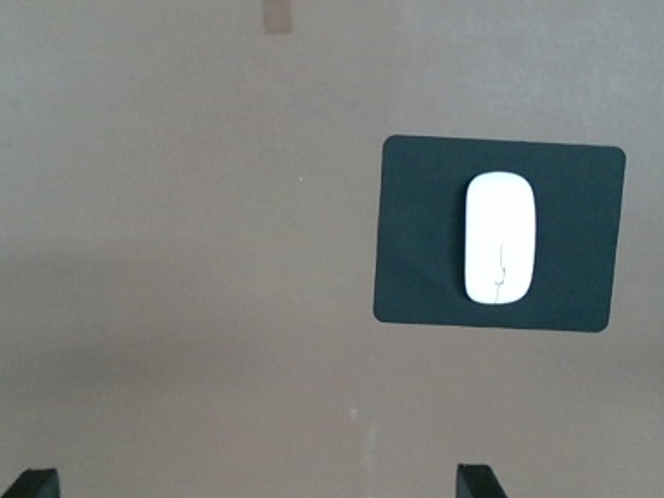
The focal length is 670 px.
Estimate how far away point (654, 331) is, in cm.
58.5
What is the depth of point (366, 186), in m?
0.569
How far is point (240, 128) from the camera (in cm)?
56.2
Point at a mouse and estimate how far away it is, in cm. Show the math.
Pixel: (499, 240)
Edges: (500, 171), (500, 304)
Size in the image = 304 - 171 = 133 px
Physical size ≈ 11.4 cm
Depth = focal length · physical size / size in the image = 670 · 11.4 / 133 = 57.4 cm
